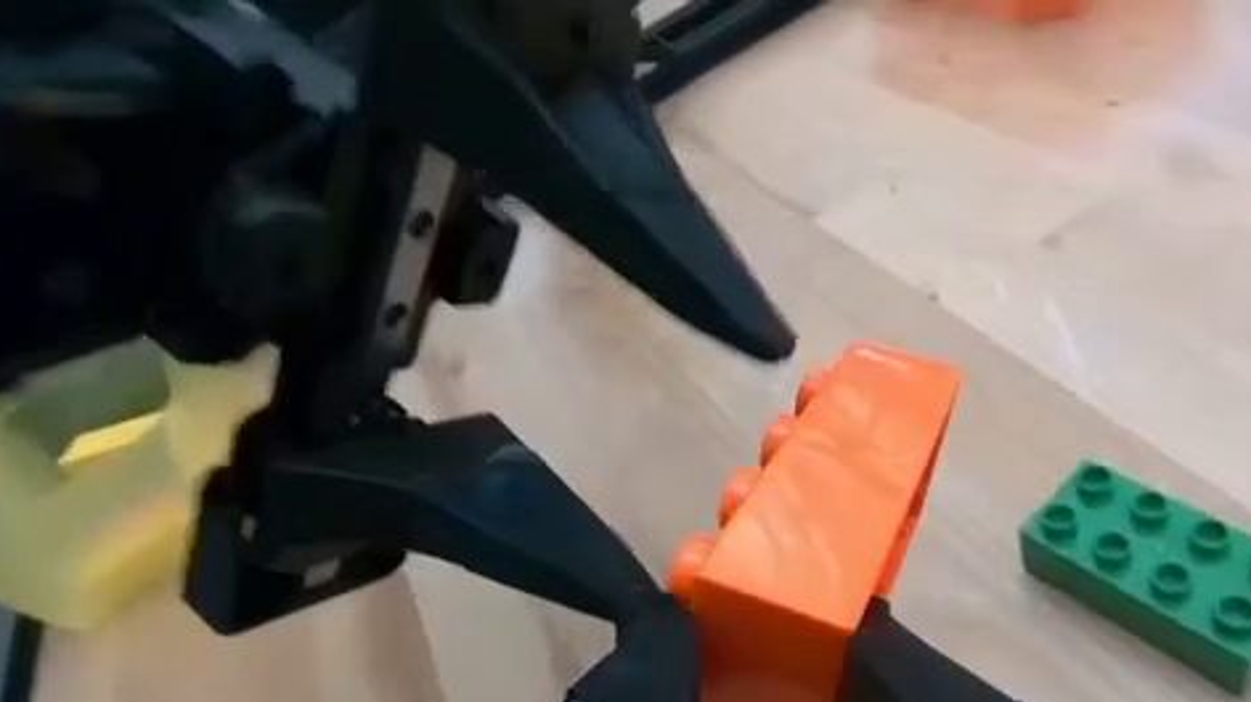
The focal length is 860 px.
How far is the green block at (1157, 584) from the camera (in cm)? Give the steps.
Physical size ≈ 3.5 cm
Opposite edges: (1131, 629), (1201, 511)
Size in pixels = sqrt((1201 - 1131)^2 + (629 - 511)^2) = 137 px
Depth = focal length * physical size / size in pixels = 860 * 3.5 / 137 = 22.0 cm
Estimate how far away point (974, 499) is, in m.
0.272
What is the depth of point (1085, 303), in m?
0.309
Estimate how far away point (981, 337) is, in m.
0.317
